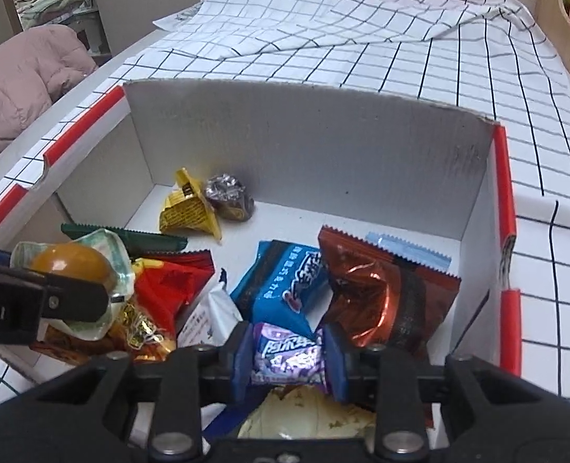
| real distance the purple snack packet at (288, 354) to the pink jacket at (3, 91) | 105 cm |
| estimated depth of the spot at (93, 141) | 26 cm |
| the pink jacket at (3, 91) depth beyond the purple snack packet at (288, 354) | 63 cm |
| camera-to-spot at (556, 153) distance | 35 cm |
